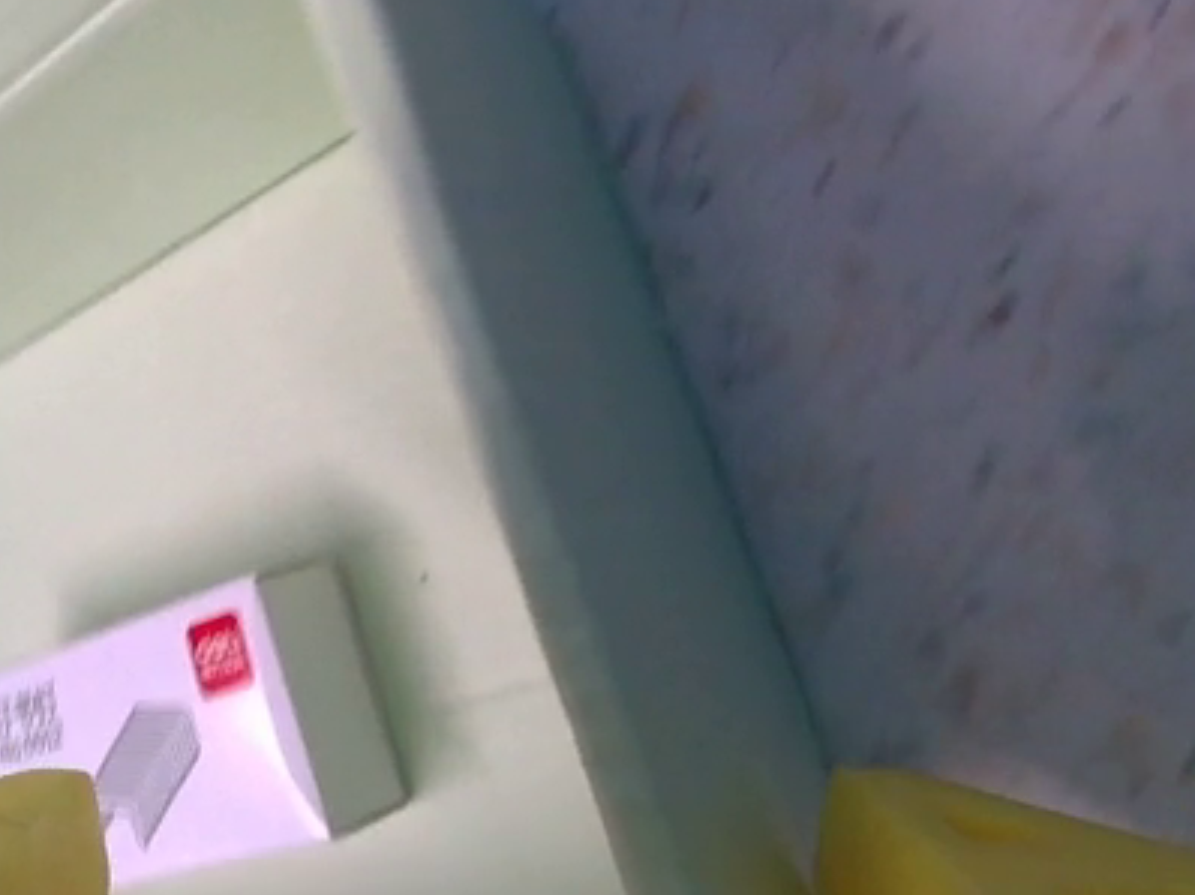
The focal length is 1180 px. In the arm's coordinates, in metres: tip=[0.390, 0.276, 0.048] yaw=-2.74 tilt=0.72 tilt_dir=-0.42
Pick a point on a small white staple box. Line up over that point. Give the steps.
Small white staple box: at (217, 716)
Spot straight below the gripper: (633, 729)
Error right in the image ~ -0.045 m
Error up in the image ~ -0.001 m
Image right, in the arm's axes = (cos(yaw), sin(yaw)) = (cos(-2.74), sin(-2.74)) = (-0.920, -0.391)
Image up, in the arm's axes = (-sin(yaw), cos(yaw)) = (0.391, -0.920)
Move = error right * image right + error up * image up = -0.045 * (-0.920, -0.391) + (-0.001) * (0.391, -0.920) = (0.041, 0.019) m
Goal = tip + move = (0.390, 0.276) + (0.041, 0.019) = (0.431, 0.295) m
Length of the move = sqrt(0.041**2 + 0.019**2) = 0.045 m
Lined up before moving (within 0.02 m)? 0.045 >= 0.02, so no
